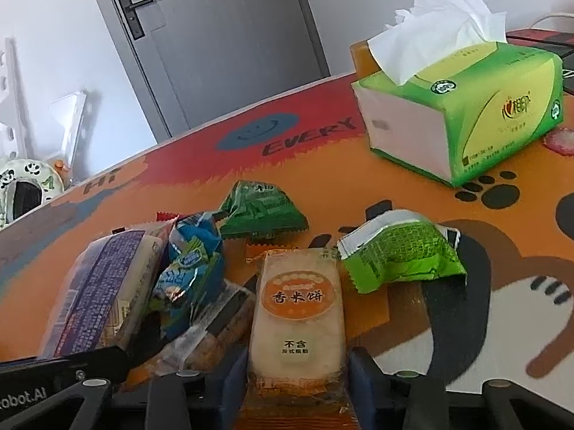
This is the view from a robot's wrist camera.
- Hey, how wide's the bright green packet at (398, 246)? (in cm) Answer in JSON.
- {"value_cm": 3.4}
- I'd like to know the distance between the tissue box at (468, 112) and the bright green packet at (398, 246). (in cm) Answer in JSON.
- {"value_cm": 10.2}
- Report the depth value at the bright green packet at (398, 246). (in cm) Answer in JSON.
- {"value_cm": 18.6}
